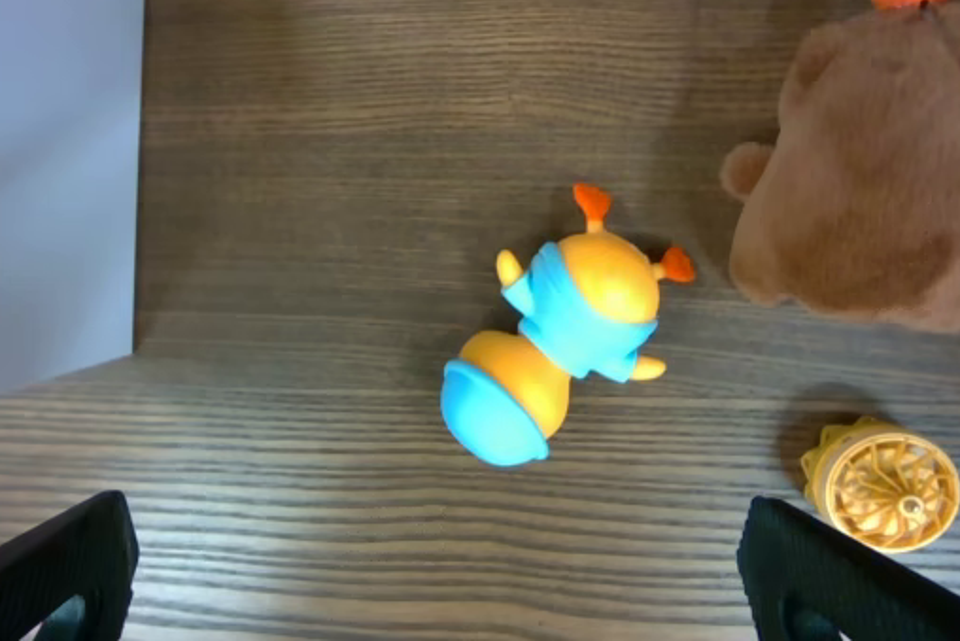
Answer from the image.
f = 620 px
[request] To reach the small yellow ridged disc, which way would the blue-orange toy @ (584, 297) need to slide across the image, right or left?
[reply] Right
[request] What is the camera-frame offset (left/right, up/down, forward/back) of the brown plush toy @ (894, 233) relative to the blue-orange toy @ (584, 297)? Use cm.
[reply] Right 8.3 cm, up 1.9 cm, back 4.3 cm
[request] If you start at the small yellow ridged disc and move toward the brown plush toy @ (894, 233) in the picture, do you go down or up?
[reply] Up
